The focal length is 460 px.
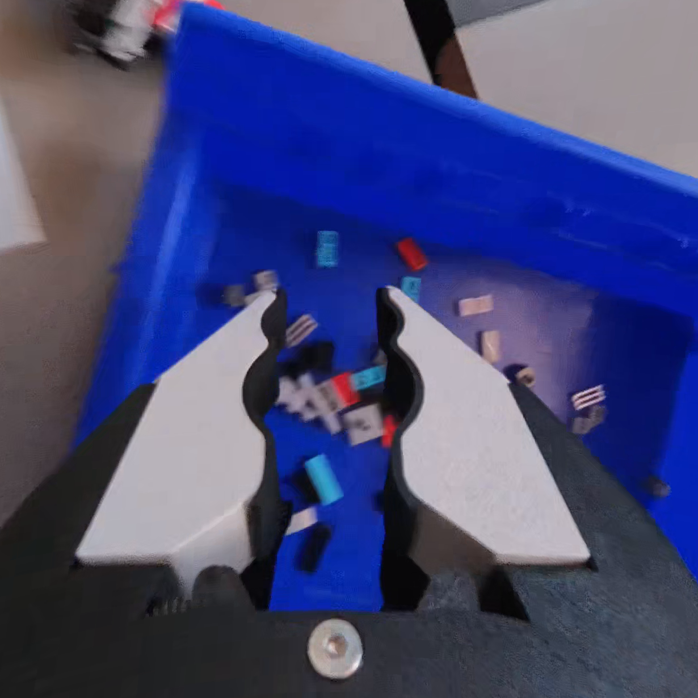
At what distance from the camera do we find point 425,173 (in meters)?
0.162

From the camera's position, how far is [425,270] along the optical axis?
0.229 meters

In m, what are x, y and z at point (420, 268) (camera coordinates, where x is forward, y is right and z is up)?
(0.224, 0.034, 0.040)

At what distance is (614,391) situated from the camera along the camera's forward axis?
248 millimetres

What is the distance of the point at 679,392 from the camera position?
25.3 cm

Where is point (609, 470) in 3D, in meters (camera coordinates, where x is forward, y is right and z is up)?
(0.251, 0.139, -0.065)

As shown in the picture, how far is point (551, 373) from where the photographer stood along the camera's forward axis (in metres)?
0.242

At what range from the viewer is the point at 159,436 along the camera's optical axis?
3.17 inches

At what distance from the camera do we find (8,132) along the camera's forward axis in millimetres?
197

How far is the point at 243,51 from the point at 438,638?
140mm

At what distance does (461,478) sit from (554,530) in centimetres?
1.5

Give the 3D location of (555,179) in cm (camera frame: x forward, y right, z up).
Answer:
(14.7, 6.6, 5.5)

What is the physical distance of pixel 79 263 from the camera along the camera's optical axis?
205 mm

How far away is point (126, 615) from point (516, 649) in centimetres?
4.6

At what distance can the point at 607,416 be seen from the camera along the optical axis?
248 mm

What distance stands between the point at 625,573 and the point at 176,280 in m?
0.175
